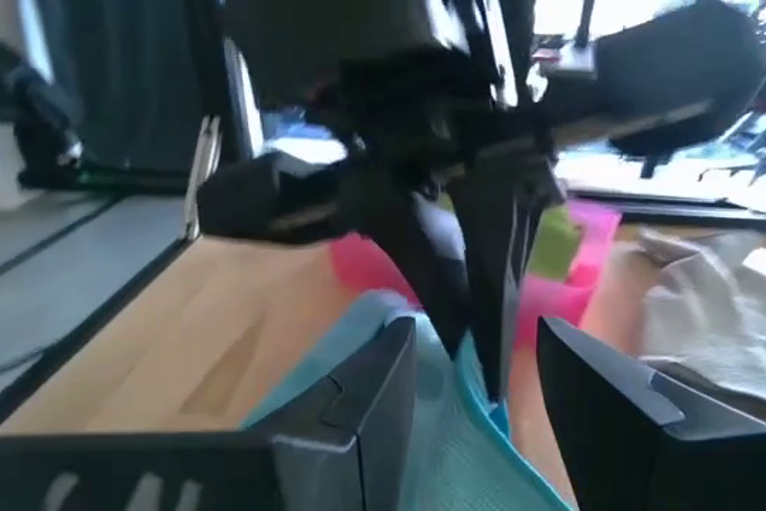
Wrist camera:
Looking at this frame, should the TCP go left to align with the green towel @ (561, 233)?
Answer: No.
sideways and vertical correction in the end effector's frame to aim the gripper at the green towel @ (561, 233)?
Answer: Move 10.7 cm right and 7.7 cm down.
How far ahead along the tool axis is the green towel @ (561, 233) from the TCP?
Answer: Still 32.5 cm.
